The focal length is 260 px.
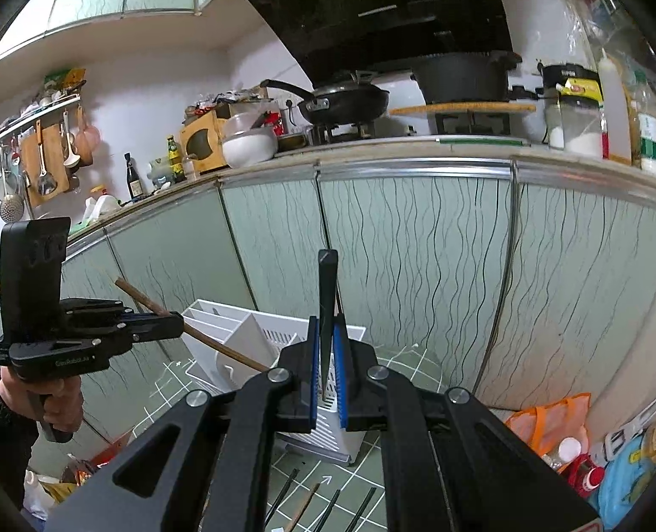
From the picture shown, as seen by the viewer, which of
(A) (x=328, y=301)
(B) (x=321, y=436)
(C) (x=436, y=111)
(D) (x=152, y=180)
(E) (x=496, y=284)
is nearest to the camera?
(A) (x=328, y=301)

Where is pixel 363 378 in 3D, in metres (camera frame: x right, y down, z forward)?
(0.012, 0.038, 0.082)

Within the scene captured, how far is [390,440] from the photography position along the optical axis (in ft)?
0.181

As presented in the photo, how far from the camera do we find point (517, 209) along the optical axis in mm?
373

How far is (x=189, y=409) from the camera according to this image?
0.060 metres

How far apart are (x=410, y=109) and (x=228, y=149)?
565 mm

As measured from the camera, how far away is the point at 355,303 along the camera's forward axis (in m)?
0.741

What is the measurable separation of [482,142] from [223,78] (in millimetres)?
1609

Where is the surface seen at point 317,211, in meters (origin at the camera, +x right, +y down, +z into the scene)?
(-0.027, -0.141, 0.665)

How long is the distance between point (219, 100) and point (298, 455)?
1.249 metres

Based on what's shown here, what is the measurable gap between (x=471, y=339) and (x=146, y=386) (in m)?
1.048

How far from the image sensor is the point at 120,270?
0.619m

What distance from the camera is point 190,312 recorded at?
12.48 inches

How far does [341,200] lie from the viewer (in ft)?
1.995

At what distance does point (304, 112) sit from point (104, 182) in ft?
3.323

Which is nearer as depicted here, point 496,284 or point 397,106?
point 496,284

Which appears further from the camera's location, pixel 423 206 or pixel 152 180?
pixel 152 180

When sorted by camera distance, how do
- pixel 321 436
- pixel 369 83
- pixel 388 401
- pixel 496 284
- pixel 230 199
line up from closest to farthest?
pixel 388 401 → pixel 321 436 → pixel 496 284 → pixel 369 83 → pixel 230 199

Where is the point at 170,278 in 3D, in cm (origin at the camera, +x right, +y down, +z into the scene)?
(-53.4, 4.6, 77.1)

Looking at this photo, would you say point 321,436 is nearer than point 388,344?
Yes

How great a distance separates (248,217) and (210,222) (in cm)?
15.9

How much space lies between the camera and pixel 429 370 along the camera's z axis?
39.4 cm

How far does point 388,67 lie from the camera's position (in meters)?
0.813
